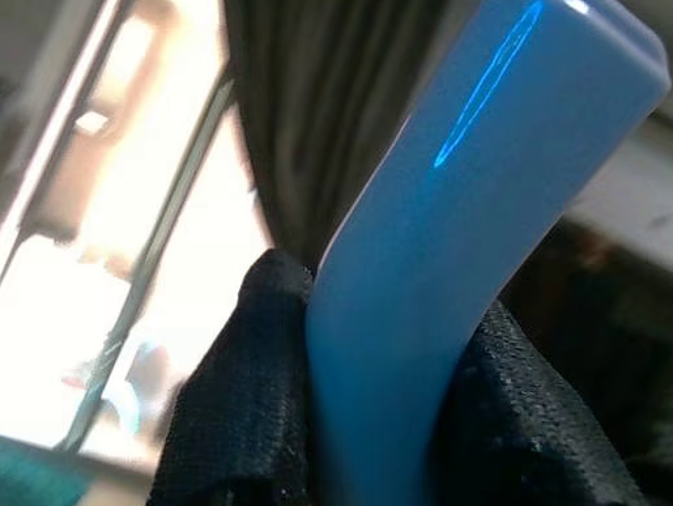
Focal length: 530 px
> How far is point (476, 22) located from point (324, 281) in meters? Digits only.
0.038
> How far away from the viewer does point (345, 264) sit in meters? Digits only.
0.068
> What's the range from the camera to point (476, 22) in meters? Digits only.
0.067
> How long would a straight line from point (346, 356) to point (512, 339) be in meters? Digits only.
0.021
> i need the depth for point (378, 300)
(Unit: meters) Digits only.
0.065
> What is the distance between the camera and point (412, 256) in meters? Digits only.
0.064
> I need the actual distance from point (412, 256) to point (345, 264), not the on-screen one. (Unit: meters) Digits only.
0.009
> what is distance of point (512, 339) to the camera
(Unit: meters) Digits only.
0.069
